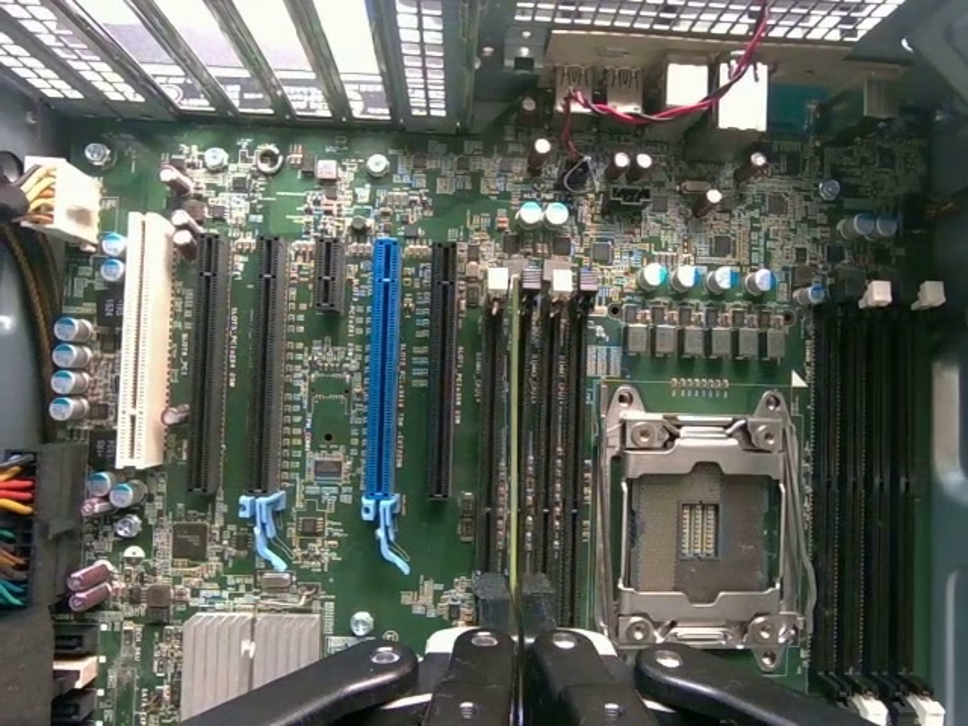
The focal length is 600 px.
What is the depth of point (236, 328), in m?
0.214
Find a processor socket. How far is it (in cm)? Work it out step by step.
Pixel: (704, 522)
Opposite edges: (600, 524), (801, 531)
Size in the image = √((801 − 600)² + (531 − 524)²) = 201 px
True size ≈ 7.6 cm
Distance = focal length × true size ÷ size in the image = 600 × 7.6 ÷ 201 = 22.7 cm
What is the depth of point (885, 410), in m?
0.223
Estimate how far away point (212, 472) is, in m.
0.205
